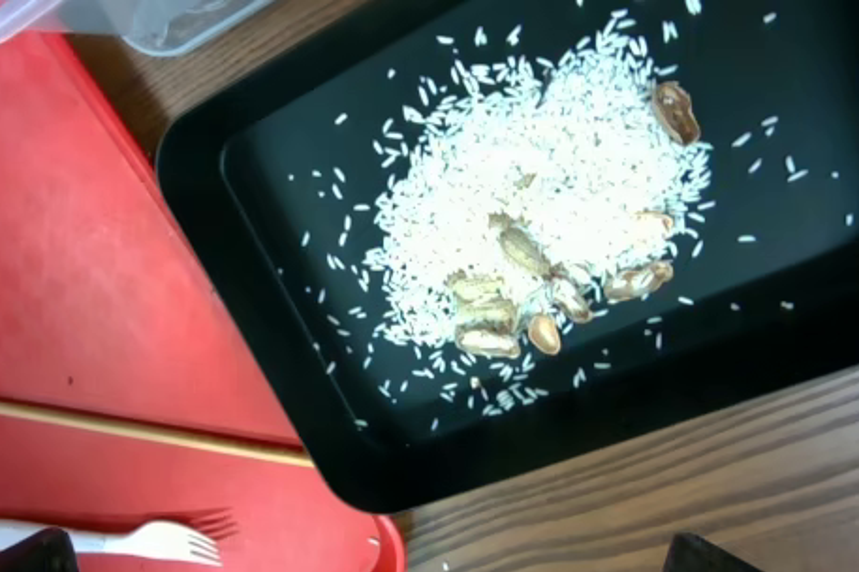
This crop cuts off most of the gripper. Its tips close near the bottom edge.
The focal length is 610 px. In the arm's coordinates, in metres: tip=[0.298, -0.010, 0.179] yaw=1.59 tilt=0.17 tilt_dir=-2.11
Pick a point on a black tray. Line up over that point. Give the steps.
Black tray: at (826, 207)
Going straight down, the gripper lands at: (430, 277)
Offset right in the picture ≈ 0.152 m
Offset up in the picture ≈ 0.034 m
Picture right, in the arm's axes = (cos(yaw), sin(yaw)) = (cos(1.59), sin(1.59)) = (-0.019, 1.000)
Picture up, in the arm's axes = (-sin(yaw), cos(yaw)) = (-1.000, -0.019)
Move = offset right × picture right + offset up × picture up = 0.152 × (-0.019, 1.000) + 0.034 × (-1.000, -0.019) = (-0.037, 0.151) m
Goal = tip + move = (0.298, -0.010) + (-0.037, 0.151) = (0.261, 0.141) m
Length of the move = √((-0.037)² + 0.151²) = 0.155 m
Lined up before the move (within 0.02 m)? 0.155 ≥ 0.02, so no
